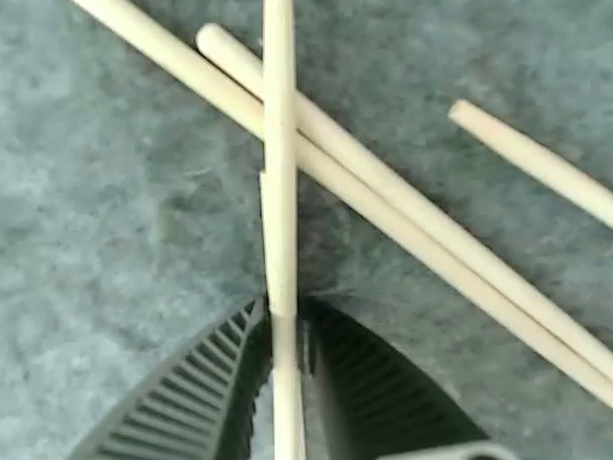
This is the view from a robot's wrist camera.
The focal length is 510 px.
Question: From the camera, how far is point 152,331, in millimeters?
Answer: ~123 millimeters.

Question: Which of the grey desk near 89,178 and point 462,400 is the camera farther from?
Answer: Point 462,400.

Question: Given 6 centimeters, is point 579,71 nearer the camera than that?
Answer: Nope.

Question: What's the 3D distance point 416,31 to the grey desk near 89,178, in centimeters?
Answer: ~7.2 centimeters.

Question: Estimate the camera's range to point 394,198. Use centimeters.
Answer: ~10.8 centimeters.

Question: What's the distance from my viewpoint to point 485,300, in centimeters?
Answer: ~11.8 centimeters.

